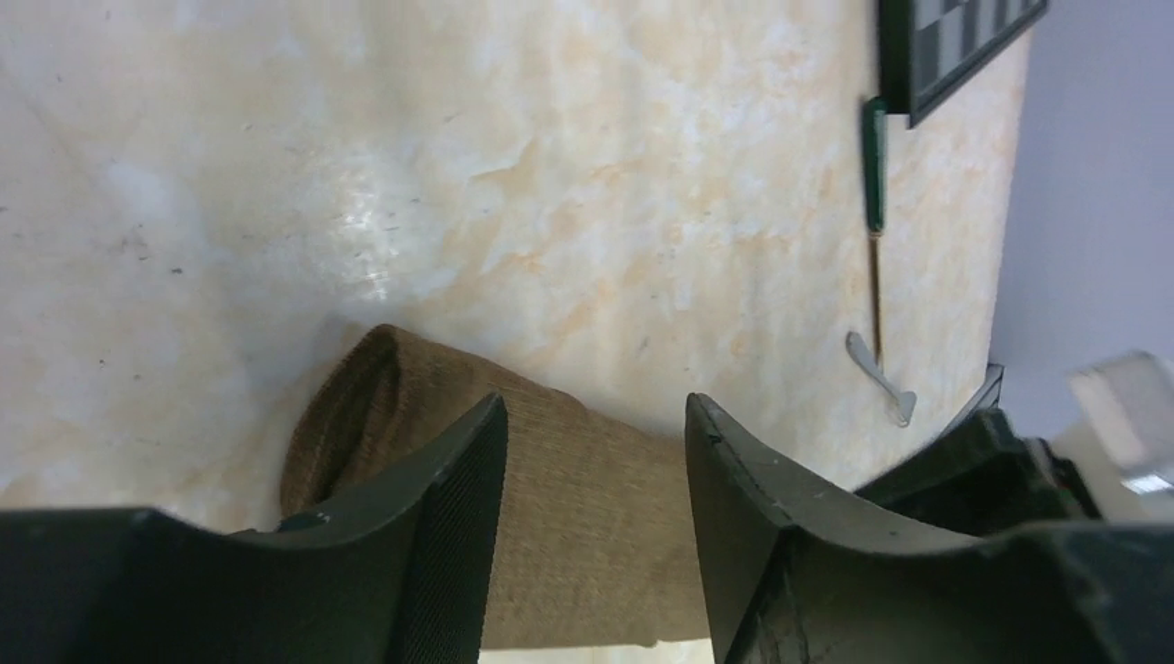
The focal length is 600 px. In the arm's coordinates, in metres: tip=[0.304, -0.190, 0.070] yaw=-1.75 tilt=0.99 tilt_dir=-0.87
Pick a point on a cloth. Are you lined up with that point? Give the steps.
Cloth: pixel (597, 577)
Spot straight below the gripper: (484, 375)
Gap right in the image ≈ 0.044 m
Gap up in the image ≈ -0.085 m
Image right, in the arm's axes = (cos(yaw), sin(yaw)) = (cos(-1.75), sin(-1.75)) = (-0.178, -0.984)
Image up, in the arm's axes = (-sin(yaw), cos(yaw)) = (0.984, -0.178)
Move = gap right × image right + gap up × image up = 0.044 × (-0.178, -0.984) + (-0.085) × (0.984, -0.178) = (-0.091, -0.028) m
Goal = tip + move = (0.304, -0.190) + (-0.091, -0.028) = (0.213, -0.218) m
Length of the move = √((-0.091)² + (-0.028)²) = 0.095 m
Lined up (within 0.02 m)? 0.095 ≥ 0.02, so no
